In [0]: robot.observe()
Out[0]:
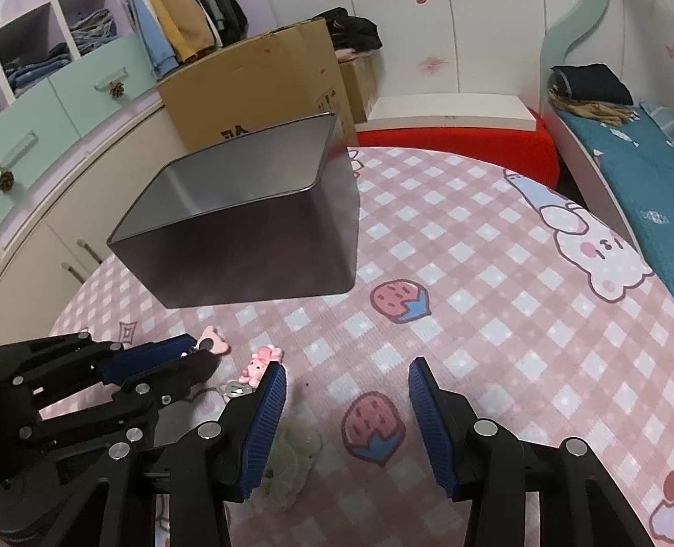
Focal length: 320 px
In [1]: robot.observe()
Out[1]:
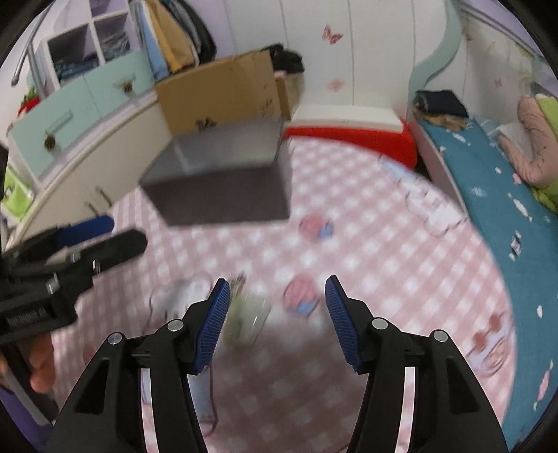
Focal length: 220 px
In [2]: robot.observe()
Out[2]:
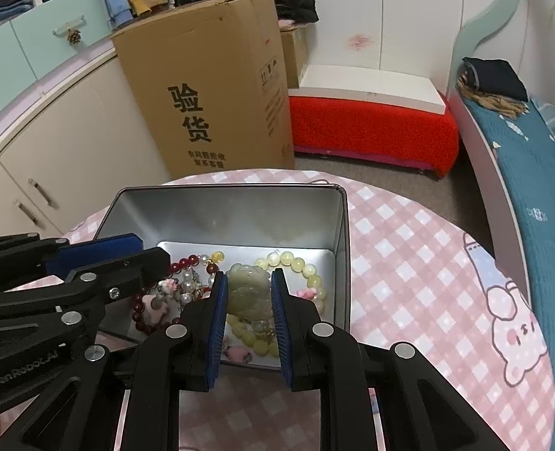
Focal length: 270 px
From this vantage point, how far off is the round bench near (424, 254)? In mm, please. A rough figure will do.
Around 182 mm
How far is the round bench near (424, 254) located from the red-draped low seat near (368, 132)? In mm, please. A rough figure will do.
Around 1005 mm
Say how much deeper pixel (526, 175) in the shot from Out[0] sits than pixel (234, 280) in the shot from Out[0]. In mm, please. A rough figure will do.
Around 849 mm
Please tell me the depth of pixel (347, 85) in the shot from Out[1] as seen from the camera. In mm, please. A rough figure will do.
Around 1101 mm
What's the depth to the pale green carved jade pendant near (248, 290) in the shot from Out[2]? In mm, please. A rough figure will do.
Around 123 mm
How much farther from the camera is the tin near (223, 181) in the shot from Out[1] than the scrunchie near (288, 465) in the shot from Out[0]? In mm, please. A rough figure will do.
58 mm
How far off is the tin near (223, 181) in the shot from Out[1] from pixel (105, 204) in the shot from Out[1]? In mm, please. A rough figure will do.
Around 745 mm
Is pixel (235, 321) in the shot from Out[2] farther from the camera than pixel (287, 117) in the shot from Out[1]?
No
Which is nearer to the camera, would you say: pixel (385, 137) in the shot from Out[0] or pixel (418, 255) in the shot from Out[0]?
Pixel (418, 255) in the shot from Out[0]
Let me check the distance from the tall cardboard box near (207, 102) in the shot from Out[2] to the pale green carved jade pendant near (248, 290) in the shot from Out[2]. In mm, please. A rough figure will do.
Around 735 mm
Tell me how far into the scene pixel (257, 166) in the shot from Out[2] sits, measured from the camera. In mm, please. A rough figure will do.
Around 889 mm
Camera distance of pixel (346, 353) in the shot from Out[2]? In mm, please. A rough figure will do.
Around 70 mm
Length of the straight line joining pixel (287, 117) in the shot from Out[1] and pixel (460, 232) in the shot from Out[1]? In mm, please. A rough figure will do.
Around 1158 mm
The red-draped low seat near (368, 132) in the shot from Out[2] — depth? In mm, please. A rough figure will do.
Around 1053 mm
